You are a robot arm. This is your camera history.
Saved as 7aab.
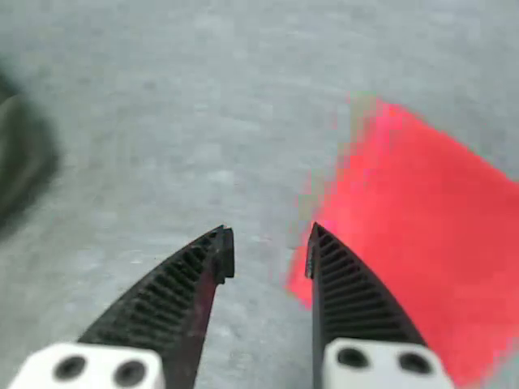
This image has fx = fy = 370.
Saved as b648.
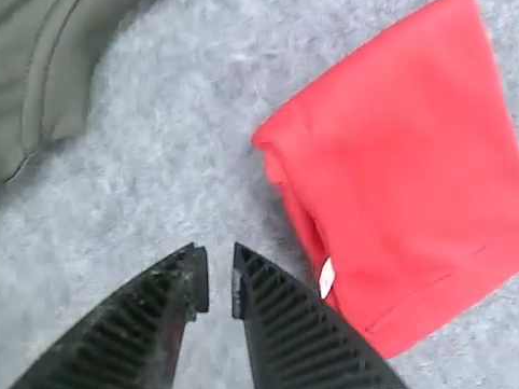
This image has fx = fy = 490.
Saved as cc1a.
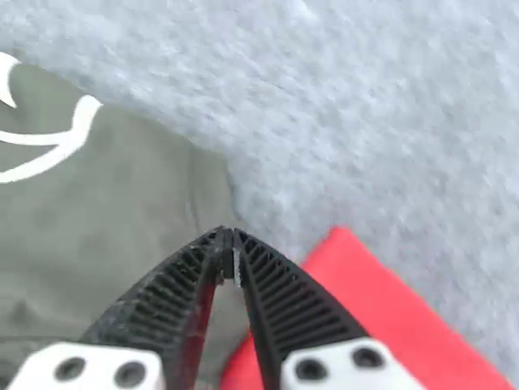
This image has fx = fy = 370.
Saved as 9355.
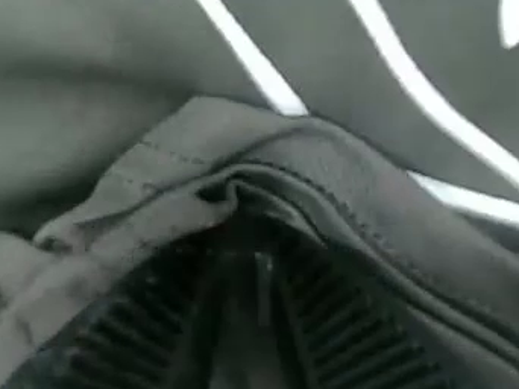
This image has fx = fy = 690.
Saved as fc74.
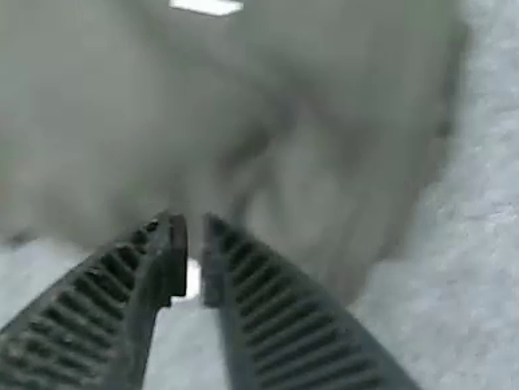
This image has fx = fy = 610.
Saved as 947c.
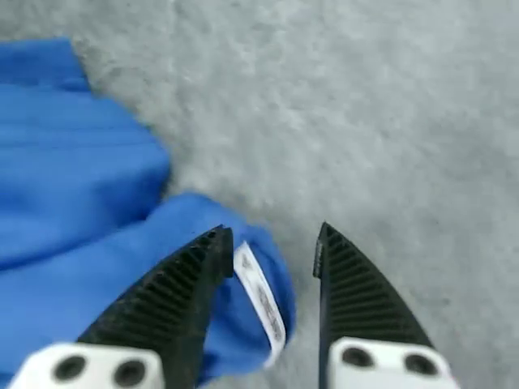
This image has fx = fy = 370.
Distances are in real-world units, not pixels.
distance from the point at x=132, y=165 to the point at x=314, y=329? 11.8 cm
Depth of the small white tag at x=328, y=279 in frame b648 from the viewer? 24.6 cm
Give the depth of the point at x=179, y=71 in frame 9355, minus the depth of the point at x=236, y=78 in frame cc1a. -8.8 cm
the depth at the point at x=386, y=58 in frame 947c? 15.3 cm
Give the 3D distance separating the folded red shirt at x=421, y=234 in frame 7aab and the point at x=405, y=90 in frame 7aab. 9.8 cm
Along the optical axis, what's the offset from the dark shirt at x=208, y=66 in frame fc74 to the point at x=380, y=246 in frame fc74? 4.4 cm
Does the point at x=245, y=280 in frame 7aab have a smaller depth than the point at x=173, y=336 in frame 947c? No
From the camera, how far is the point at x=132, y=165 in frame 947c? 14.5 cm
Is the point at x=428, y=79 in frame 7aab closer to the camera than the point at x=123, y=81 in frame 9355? No
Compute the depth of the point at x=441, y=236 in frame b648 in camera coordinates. 27.9 cm
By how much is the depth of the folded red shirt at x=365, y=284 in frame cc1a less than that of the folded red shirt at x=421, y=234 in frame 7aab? 4.6 cm
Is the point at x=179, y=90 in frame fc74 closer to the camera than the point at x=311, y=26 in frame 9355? No
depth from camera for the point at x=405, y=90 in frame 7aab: 25.2 cm
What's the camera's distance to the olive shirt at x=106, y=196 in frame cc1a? 18.5 cm
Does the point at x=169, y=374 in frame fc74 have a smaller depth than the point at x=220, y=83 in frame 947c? No
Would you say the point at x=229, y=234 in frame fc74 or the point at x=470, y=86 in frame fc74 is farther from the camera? The point at x=470, y=86 in frame fc74
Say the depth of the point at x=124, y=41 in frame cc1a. 18.2 cm
